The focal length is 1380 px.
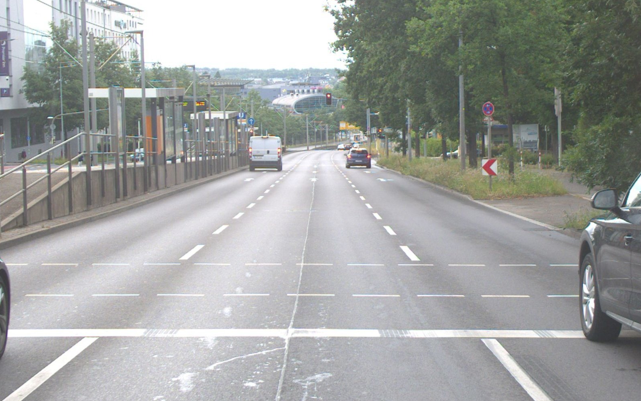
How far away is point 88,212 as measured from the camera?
3099 cm

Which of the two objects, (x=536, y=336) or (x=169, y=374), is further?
(x=536, y=336)

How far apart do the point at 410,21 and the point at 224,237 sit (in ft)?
101

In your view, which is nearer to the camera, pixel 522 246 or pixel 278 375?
pixel 278 375

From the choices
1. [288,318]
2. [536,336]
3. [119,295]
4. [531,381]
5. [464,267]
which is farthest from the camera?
[464,267]

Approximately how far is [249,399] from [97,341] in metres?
2.88

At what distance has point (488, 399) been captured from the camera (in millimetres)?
8863

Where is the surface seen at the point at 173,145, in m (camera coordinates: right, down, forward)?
(-5.23, -1.94, 49.27)

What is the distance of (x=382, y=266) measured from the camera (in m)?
18.7

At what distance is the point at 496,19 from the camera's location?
142ft

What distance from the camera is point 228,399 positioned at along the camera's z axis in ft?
28.5

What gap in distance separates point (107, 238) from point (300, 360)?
47.2ft

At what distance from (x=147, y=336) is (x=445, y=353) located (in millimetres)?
2559

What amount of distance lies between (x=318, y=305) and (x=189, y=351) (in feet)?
11.6

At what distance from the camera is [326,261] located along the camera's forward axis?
19227mm

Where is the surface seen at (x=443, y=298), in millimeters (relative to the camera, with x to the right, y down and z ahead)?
(1329, 1042, 14885)

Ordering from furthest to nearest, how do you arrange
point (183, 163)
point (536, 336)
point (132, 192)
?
point (183, 163) > point (132, 192) > point (536, 336)

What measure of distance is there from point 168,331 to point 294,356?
1767 mm

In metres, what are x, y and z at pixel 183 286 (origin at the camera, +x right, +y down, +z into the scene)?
(-1.59, 0.98, 15.98)

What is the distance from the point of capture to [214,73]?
6997cm

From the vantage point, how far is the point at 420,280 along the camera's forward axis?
1692 cm

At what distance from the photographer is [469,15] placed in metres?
44.2

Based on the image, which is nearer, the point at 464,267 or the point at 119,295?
the point at 119,295
